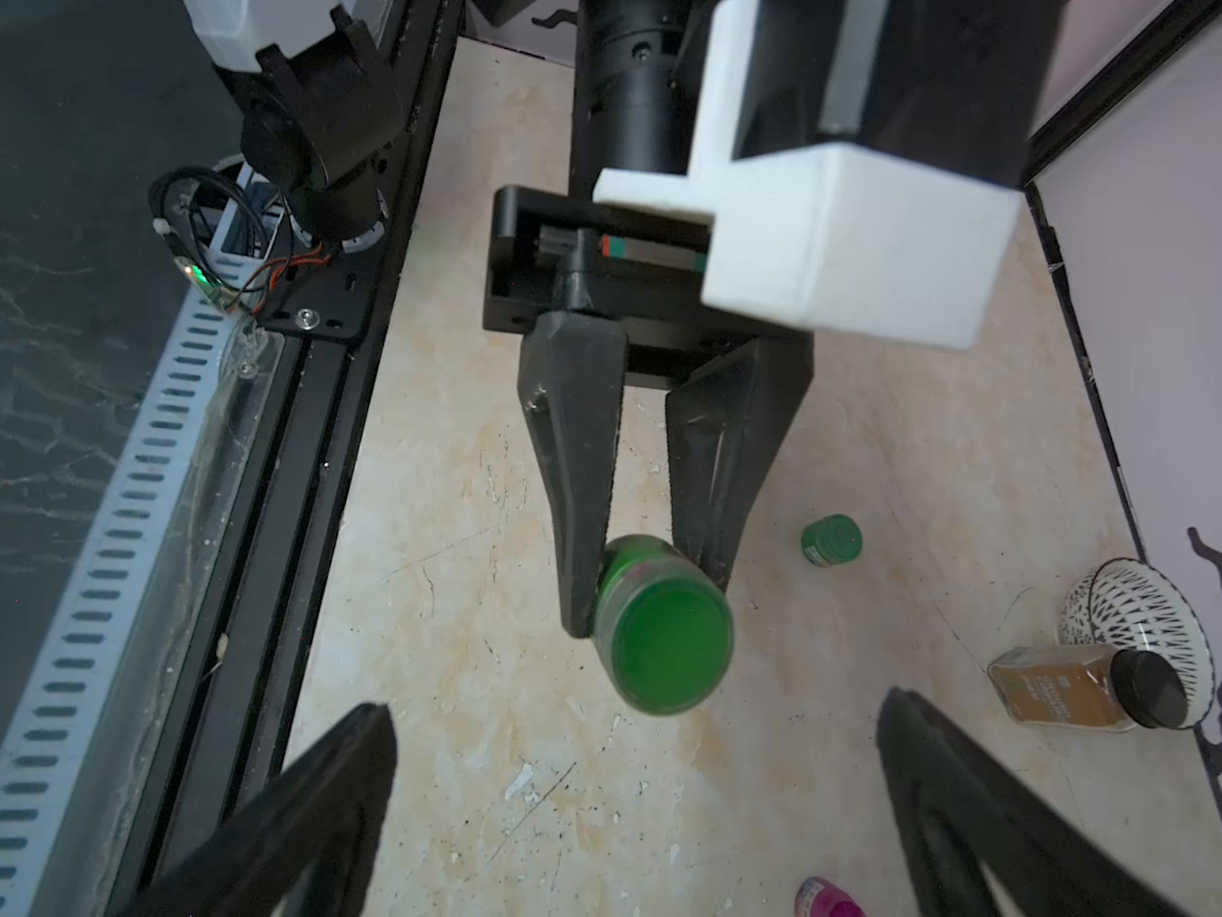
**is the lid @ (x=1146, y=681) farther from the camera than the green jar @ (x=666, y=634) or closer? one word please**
farther

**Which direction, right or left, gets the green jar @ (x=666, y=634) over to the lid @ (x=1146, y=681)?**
right

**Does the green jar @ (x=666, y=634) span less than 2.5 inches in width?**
yep

